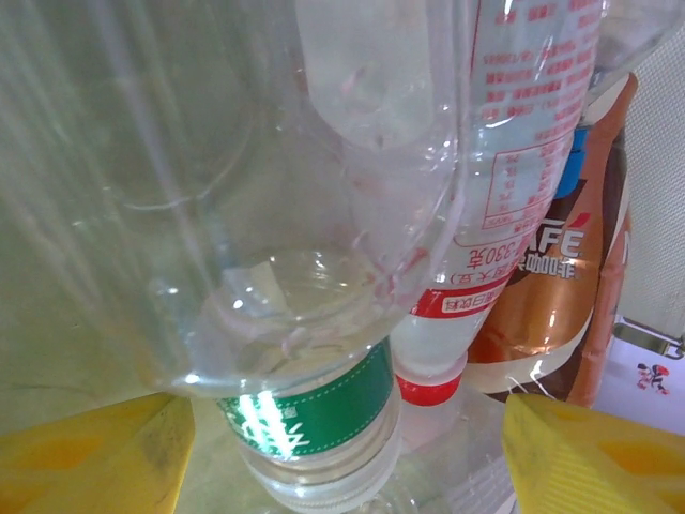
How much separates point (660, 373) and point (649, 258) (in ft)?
1.714

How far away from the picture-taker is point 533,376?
15.9cm

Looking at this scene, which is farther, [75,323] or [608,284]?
[608,284]

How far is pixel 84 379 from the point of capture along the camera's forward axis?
3.57 inches

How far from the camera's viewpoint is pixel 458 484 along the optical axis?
0.476 feet

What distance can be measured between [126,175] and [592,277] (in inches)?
6.05

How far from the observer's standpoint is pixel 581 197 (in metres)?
0.152

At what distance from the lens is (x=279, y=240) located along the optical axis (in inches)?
3.39

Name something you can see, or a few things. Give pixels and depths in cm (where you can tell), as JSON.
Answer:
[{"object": "green label", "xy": [316, 412], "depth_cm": 7.5}, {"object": "red-capped bottle", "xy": [482, 268], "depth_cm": 9.9}, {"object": "big clear bottle", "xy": [213, 194]}]

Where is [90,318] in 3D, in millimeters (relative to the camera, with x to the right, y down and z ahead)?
(-53, 13, 87)

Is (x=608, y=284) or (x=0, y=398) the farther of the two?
(x=608, y=284)

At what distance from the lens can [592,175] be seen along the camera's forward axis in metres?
0.153

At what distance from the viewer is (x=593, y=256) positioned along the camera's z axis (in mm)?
152

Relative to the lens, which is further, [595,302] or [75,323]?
[595,302]

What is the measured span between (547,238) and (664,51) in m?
0.097

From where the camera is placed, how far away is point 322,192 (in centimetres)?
8.6

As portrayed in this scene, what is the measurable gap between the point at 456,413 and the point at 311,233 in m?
0.121

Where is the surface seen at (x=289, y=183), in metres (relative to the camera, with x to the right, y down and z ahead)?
(-0.011, -0.015, 0.085)
